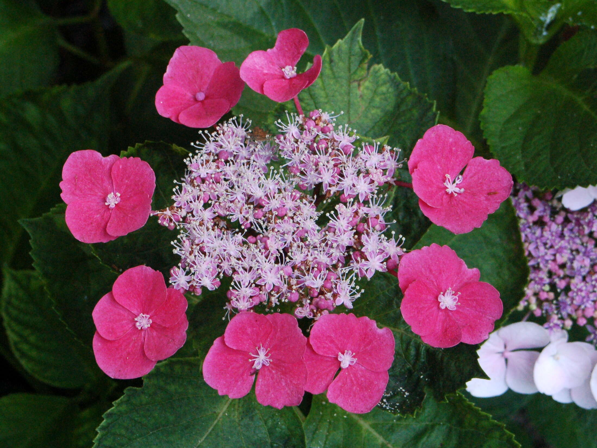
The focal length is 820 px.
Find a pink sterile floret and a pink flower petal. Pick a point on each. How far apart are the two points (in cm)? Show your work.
Pink sterile floret: at (138, 323), depth ≈ 29.2 cm
Pink flower petal: at (131, 195), depth ≈ 29.9 cm
Gap in the image plane ≈ 4.6 cm
Depth gap = 29.9 - 29.2 = 0.7 cm
Distance = √(gap in the image plane² + depth gap²) = √(4.6² + 0.7²) = 4.7 cm
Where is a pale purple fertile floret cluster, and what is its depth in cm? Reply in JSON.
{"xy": [283, 216], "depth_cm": 30.3}
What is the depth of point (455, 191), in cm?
30.1
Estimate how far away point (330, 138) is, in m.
0.311
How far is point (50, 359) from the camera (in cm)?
43.9
